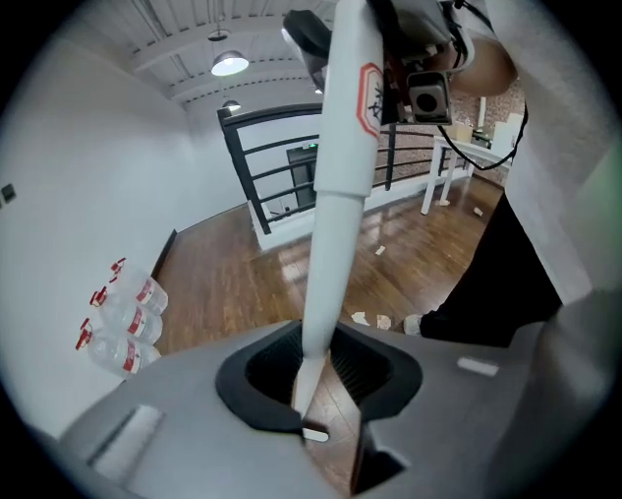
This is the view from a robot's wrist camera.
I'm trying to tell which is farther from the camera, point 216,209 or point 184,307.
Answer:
Point 216,209
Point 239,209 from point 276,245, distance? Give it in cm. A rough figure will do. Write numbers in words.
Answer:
One hundred twenty-three centimetres
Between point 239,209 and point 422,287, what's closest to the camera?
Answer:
Point 422,287
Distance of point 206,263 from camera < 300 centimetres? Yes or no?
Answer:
Yes
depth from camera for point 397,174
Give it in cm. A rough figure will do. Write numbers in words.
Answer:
Four hundred nine centimetres
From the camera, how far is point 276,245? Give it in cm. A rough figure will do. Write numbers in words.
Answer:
One hundred twenty-eight centimetres
